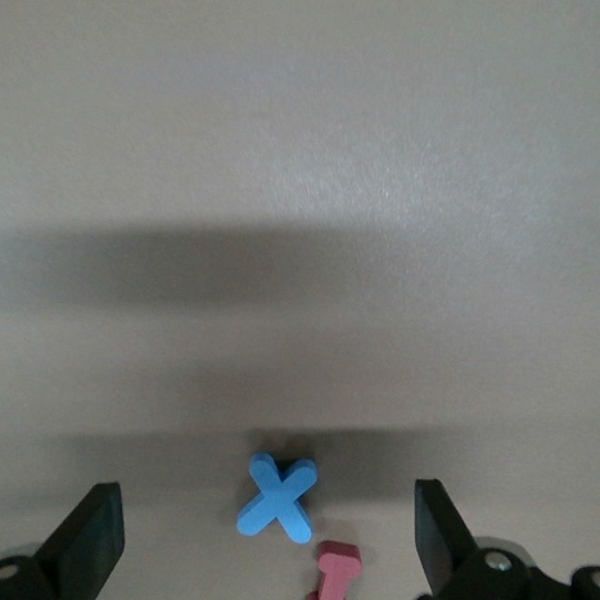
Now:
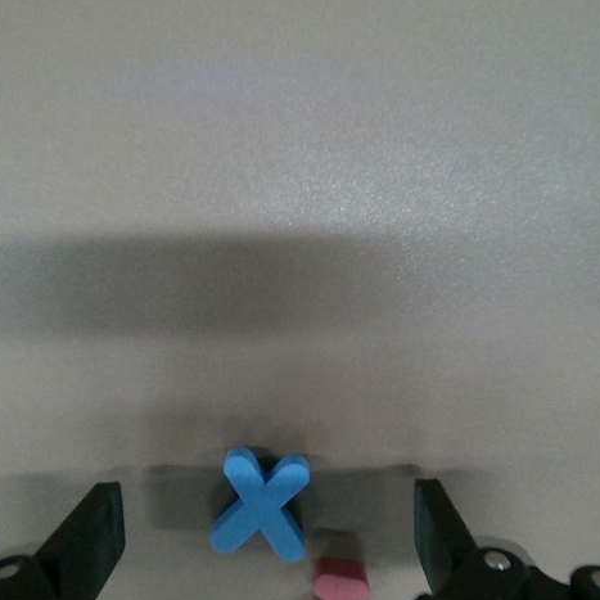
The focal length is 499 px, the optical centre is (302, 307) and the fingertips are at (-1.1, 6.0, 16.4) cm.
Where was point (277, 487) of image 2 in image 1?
[291, 485]
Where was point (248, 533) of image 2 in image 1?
[267, 520]
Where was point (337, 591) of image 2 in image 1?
[337, 567]
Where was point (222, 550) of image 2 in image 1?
[246, 533]
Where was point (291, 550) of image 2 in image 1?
[300, 533]
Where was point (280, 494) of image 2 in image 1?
[294, 490]
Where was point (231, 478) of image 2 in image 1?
[255, 476]
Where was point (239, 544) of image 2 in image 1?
[260, 528]
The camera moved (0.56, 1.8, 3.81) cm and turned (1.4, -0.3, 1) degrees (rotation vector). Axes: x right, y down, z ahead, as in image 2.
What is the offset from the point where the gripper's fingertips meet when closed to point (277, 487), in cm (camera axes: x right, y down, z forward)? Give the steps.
Match in image 1: (291, 485)
Lens distortion: small
Without the rotation = (291, 485) rotated by (-1.4, 0.3, -1) degrees = (297, 499)
Disparity in x = 297 − 277 = 20 px
Pixels from centre = 297 − 302 = -5 px
Depth = (focal length × move right − pixels from centre × move ahead) ÷ disparity = (499 × 0.56 − (-5) × 3.81) ÷ 20 = (279.44 − (-19.05)) ÷ 20 = 298.49 ÷ 20 = 14.9 cm
Right of the camera = (x − centre x) × depth ÷ focal length = (277 − 302) × 14.9 ÷ 499 = -0.7 cm
Down from the camera = (y − centre y) × depth ÷ focal length = (487 − 307) × 14.9 ÷ 499 = 5.4 cm
From the fingertips = (right, down, depth) − fingertips = (-0.7, 5.4, 14.9) − (-1.1, 6.0, 16.4) = (0.4, -0.6, -1.5) cm
Is that point where the fingertips would close? yes
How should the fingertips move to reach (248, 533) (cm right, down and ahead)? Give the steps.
Match in image 1: (267, 520)
Lens distortion: small
Without the rotation = (267, 520) rotated by (-1.4, 0.3, -1) degrees = (273, 535)
Disparity in x = 273 − 248 = 25 px
Pixels from centre = 273 − 302 = -29 px
Depth = (focal length × move right − pixels from centre × move ahead) ÷ disparity = (499 × 0.56 − (-29) × 3.81) ÷ 25 = (279.44 − (-110.49)) ÷ 25 = 389.93 ÷ 25 = 15.6 cm
Right of the camera = (x − centre x) × depth ÷ focal length = (248 − 302) × 15.6 ÷ 499 = -1.7 cm
Down from the camera = (y − centre y) × depth ÷ focal length = (533 − 307) × 15.6 ÷ 499 = 7.1 cm
From the fingertips = (right, down, depth) − fingertips = (-1.7, 7.1, 15.6) − (-1.1, 6.0, 16.4) = (-0.6, 1.1, -0.8) cm
Is that point where the fingertips would close? maybe
